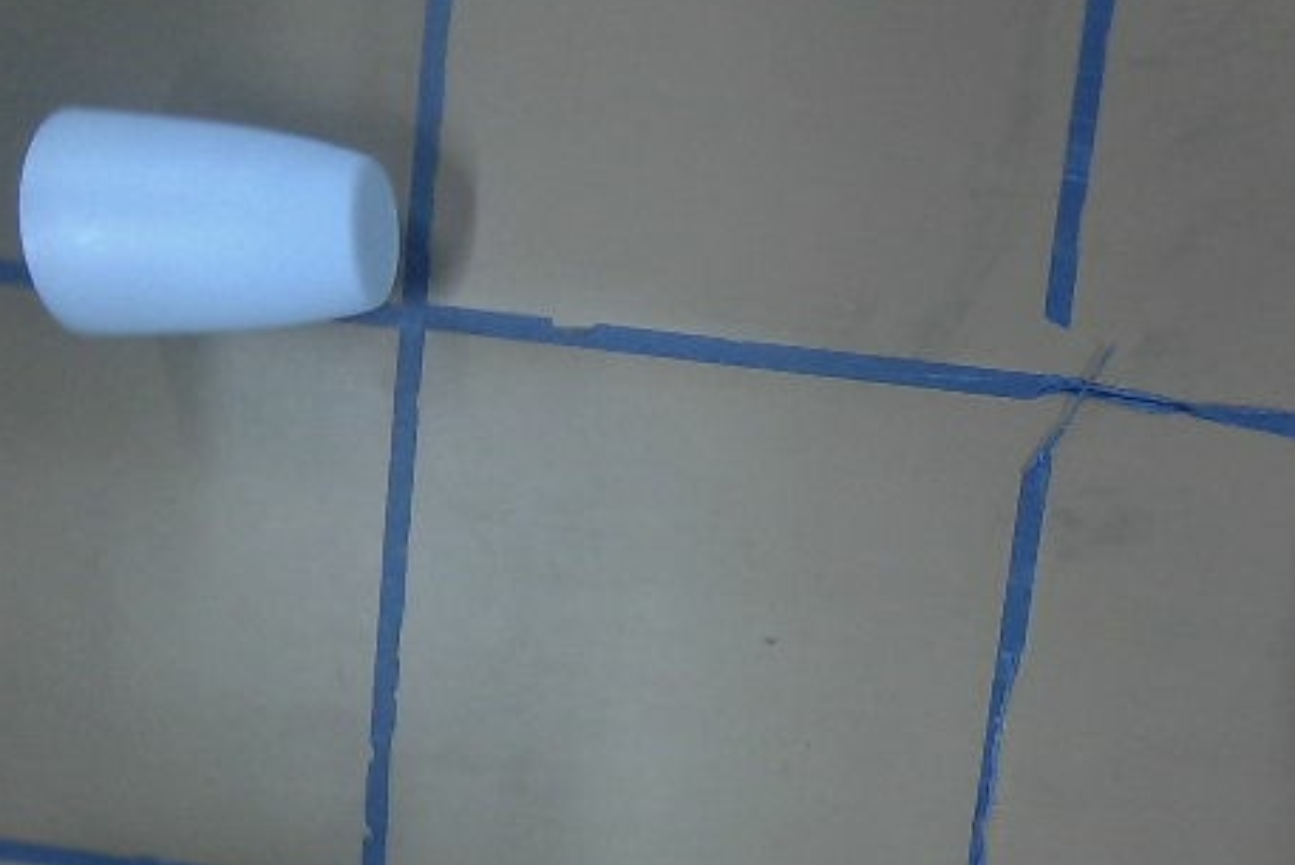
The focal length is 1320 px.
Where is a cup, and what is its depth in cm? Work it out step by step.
Position in the image: (162, 222)
Edge pixels: (209, 123), (209, 330)
Apparent size = 330 − 123 = 207 px
Actual size ≈ 7.1 cm
Depth = focal length × actual size / apparent size = 1320 × 7.1 / 207 = 45.3 cm
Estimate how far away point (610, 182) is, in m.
0.500
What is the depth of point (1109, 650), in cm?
51.2
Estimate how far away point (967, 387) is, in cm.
50.2
